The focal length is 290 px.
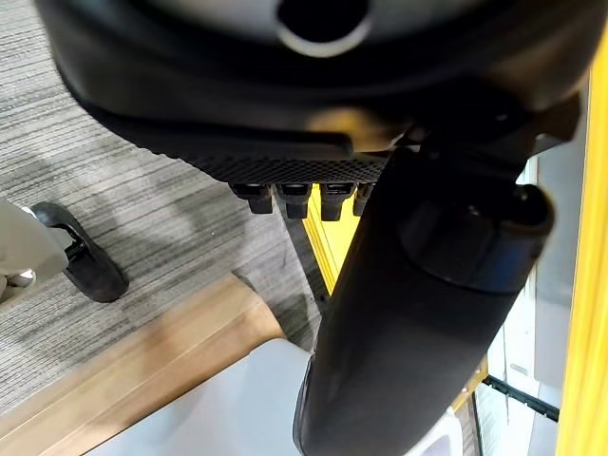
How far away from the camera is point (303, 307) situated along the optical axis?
75.0 centimetres

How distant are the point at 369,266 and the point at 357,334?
17 millimetres

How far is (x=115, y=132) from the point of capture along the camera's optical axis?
0.06m

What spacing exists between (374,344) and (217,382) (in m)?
0.45

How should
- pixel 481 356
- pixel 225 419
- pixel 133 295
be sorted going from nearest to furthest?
pixel 481 356 < pixel 225 419 < pixel 133 295

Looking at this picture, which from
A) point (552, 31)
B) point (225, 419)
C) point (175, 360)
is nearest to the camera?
point (552, 31)

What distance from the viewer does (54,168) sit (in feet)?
1.51

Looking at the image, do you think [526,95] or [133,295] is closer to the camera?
[526,95]

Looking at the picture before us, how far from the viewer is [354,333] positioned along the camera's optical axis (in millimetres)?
66

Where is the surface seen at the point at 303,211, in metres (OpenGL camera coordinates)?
(-0.010, 0.019, -0.185)

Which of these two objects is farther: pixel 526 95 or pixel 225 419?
pixel 225 419

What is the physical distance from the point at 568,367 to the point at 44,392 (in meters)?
0.77

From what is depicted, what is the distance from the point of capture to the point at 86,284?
1.580 feet

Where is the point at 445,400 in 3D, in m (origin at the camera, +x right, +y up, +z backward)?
(0.031, -0.039, -0.071)

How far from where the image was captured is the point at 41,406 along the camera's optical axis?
0.46 m

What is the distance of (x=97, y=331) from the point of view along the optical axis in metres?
0.53

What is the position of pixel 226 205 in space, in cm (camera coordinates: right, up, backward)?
(-19.5, 7.5, -60.0)

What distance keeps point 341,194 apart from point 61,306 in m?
0.60

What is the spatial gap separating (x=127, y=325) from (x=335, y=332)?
619 mm

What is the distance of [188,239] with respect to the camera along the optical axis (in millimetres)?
576

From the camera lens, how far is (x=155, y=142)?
0.06m

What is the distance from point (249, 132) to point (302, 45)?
0.02 m

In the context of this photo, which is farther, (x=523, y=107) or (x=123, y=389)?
(x=123, y=389)
